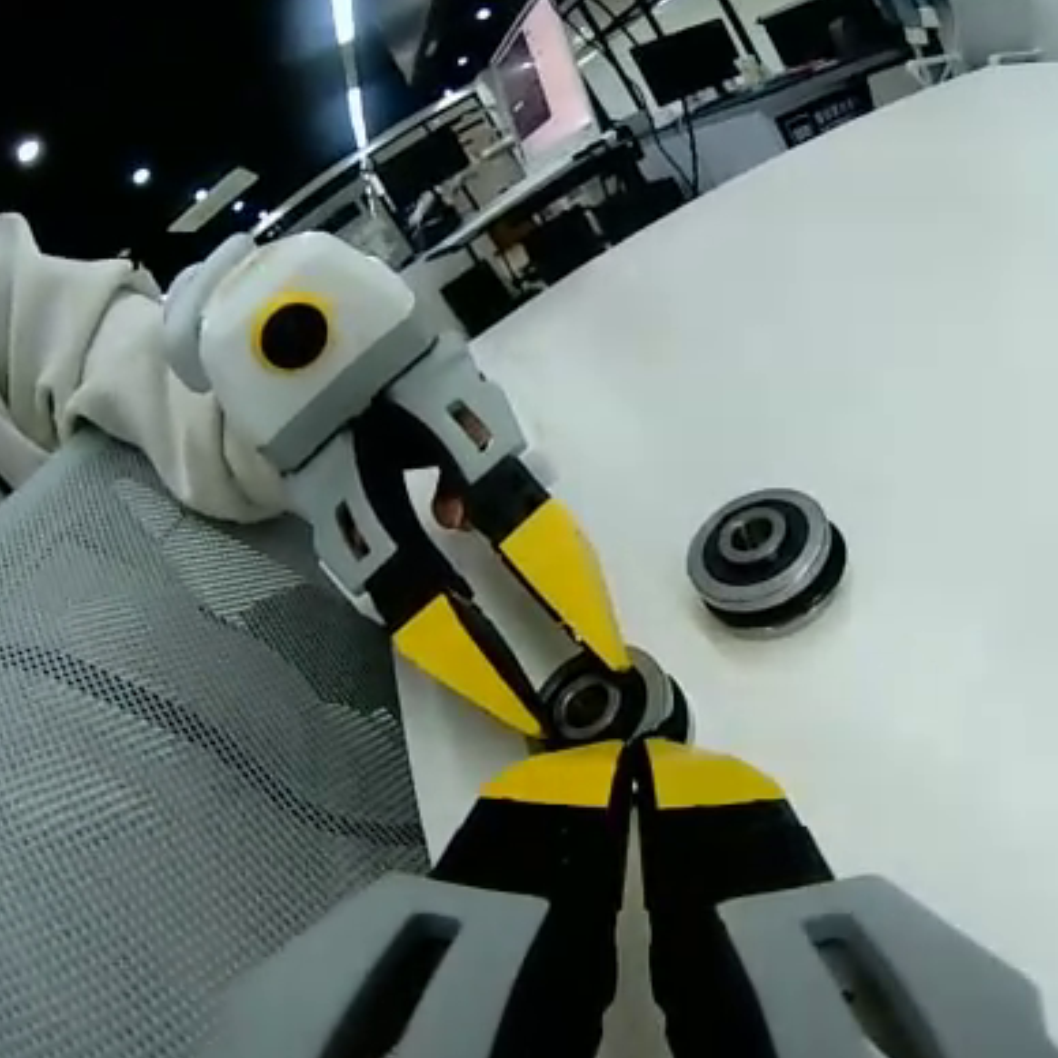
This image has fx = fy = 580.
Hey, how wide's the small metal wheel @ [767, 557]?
0.041 metres
